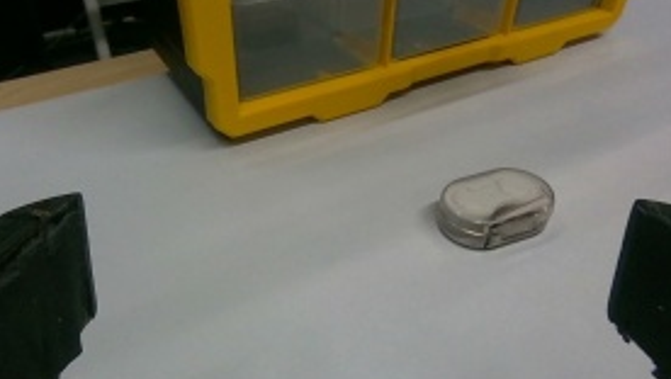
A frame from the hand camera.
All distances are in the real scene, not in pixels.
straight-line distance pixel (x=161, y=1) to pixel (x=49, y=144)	0.12 m
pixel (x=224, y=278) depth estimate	0.26 m
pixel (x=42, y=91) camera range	0.43 m
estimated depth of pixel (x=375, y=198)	0.31 m
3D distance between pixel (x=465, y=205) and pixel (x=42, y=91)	0.36 m
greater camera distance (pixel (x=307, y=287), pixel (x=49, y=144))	pixel (x=49, y=144)
